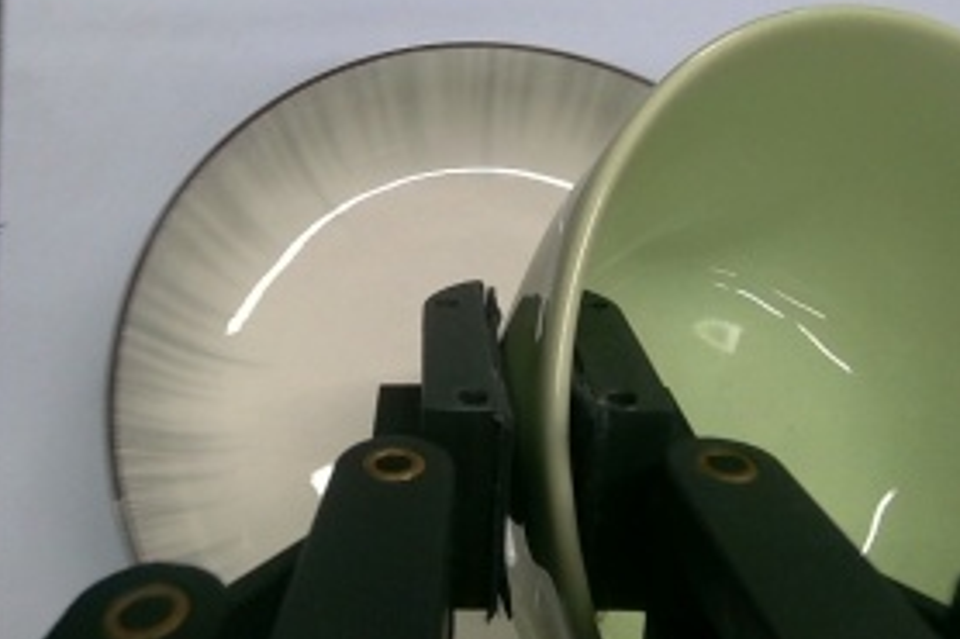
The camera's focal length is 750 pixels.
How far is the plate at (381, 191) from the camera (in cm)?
18.2
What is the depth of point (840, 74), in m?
0.099
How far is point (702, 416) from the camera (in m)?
0.154
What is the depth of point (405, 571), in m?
0.058
